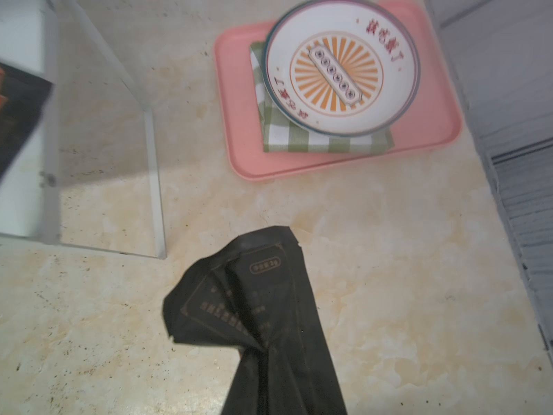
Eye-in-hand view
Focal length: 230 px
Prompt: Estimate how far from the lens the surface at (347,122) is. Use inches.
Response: Depth: 12 in.

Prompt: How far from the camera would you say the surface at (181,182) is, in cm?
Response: Close to 30 cm.

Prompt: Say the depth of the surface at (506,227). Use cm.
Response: 30 cm, roughly.

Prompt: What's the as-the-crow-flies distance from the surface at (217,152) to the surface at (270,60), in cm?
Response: Looks like 13 cm.

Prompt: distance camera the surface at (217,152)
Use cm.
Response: Depth: 31 cm.

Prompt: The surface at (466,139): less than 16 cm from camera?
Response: no

